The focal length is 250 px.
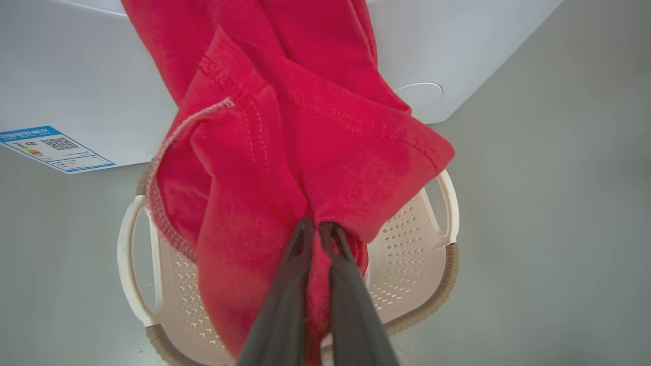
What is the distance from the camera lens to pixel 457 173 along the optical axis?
422mm

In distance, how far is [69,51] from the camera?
17.4 cm

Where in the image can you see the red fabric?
[285, 152]

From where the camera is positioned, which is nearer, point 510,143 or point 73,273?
point 73,273

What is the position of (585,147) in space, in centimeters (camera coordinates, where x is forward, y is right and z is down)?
(47.4, 52.2, -5.9)

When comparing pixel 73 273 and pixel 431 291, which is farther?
pixel 73 273

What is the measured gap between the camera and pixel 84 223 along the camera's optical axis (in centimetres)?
33.4

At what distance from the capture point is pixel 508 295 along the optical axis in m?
0.365

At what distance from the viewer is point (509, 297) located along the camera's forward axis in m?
0.364

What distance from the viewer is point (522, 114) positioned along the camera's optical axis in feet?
1.587

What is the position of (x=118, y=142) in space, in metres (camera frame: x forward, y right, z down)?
(0.294, -0.248, -0.041)

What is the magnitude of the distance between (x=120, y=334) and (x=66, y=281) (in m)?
0.103

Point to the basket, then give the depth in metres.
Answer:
(422,239), 0.271 metres

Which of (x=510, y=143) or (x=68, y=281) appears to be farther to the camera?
(x=510, y=143)

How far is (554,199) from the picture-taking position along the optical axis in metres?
0.428

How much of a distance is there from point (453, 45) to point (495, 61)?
89 millimetres

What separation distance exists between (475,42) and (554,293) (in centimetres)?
39.8

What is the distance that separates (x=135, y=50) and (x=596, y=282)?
2.257 ft

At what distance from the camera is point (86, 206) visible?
341mm
